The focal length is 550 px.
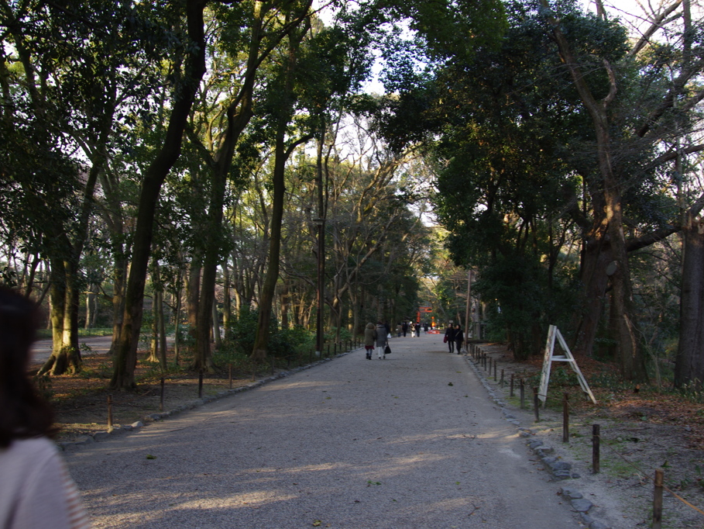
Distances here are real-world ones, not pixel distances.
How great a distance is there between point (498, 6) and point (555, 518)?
12.8 metres

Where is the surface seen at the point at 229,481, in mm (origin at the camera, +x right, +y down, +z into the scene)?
(-1378, 2439, 6258)

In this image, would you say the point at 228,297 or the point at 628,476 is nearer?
the point at 628,476

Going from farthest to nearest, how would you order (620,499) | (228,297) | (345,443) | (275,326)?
(228,297) → (275,326) → (345,443) → (620,499)

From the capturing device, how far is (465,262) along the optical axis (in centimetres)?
2463

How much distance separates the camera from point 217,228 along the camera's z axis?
1510 centimetres

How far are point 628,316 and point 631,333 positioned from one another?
0.45 metres

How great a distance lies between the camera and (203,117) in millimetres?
21661

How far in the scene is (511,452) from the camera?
8.03m

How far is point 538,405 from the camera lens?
428 inches

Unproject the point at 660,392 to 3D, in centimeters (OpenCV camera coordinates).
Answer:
(688, 284, 1222)

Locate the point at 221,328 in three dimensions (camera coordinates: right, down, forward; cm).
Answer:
(-1128, 554, 4819)

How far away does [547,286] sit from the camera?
76.1 feet

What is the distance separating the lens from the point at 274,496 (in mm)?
5766

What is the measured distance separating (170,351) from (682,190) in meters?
23.1

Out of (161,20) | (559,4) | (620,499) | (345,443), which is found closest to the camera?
(620,499)

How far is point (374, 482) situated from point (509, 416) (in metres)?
5.38

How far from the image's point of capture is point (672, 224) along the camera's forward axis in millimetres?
14350

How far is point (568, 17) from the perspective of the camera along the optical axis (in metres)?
15.1

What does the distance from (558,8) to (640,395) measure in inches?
417

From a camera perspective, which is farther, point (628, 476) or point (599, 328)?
point (599, 328)

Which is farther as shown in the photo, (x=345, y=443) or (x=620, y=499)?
(x=345, y=443)

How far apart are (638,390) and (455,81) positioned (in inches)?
428
